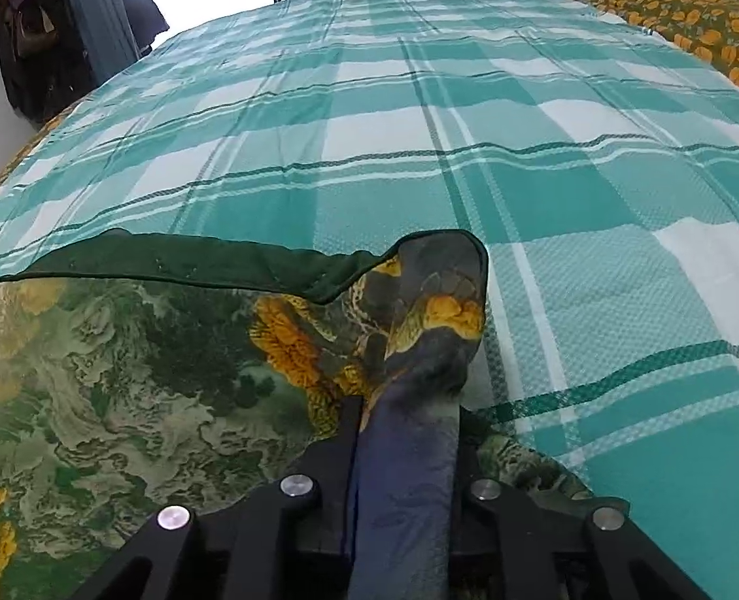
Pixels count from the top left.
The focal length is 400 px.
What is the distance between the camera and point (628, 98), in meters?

0.246 meters.

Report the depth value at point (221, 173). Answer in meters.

0.247 meters.

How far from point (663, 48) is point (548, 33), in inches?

6.4 inches.

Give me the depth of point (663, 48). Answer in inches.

13.2 inches.

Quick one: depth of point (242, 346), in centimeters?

11.9 centimeters.

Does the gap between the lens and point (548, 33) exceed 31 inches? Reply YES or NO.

NO.

